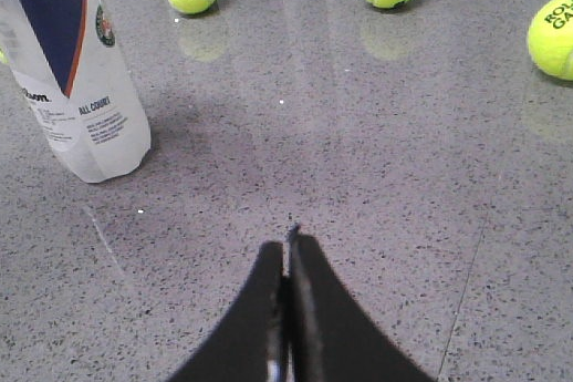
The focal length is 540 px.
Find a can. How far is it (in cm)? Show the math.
Position in the image: (56, 32)
Endpoints: (4, 53), (103, 2)
Apparent span = √((103 - 4)² + (53 - 2)²) = 111 px
Actual span ≈ 7.1 cm
Depth = focal length · actual span / apparent span = 540 · 7.1 / 111 = 34.5 cm
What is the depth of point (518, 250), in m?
0.324
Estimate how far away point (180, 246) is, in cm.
36.4
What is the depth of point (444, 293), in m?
0.308
